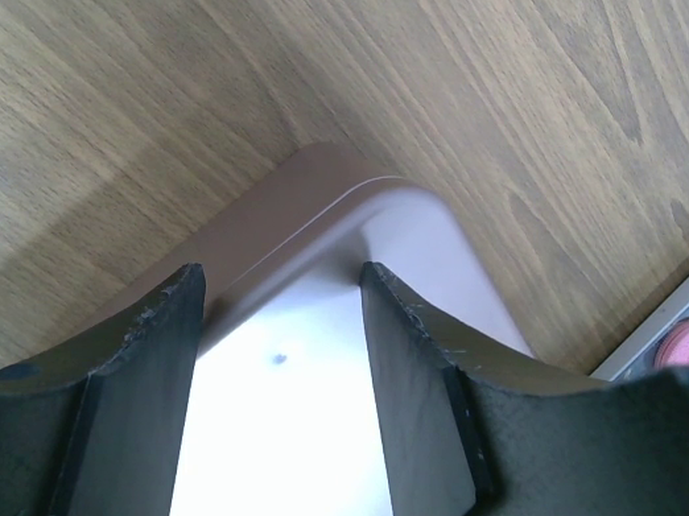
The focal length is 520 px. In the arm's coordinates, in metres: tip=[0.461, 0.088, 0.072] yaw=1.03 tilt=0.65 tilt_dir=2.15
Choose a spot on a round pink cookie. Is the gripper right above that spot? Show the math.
Round pink cookie: at (683, 349)
Spot straight below the gripper: (280, 276)
Error right in the image ≈ 0.279 m
Error up in the image ≈ -0.116 m
Image right, in the arm's axes = (cos(yaw), sin(yaw)) = (cos(1.03), sin(1.03)) = (0.515, 0.857)
Image up, in the arm's axes = (-sin(yaw), cos(yaw)) = (-0.857, 0.515)
Move = error right × image right + error up × image up = 0.279 × (0.515, 0.857) + (-0.116) × (-0.857, 0.515) = (0.243, 0.179) m
New position = tip + move = (0.461, 0.088) + (0.243, 0.179) = (0.704, 0.267) m
Length of the move = √(0.243² + 0.179²) = 0.302 m
Lined up (within 0.02 m)? 0.302 ≥ 0.02, so no
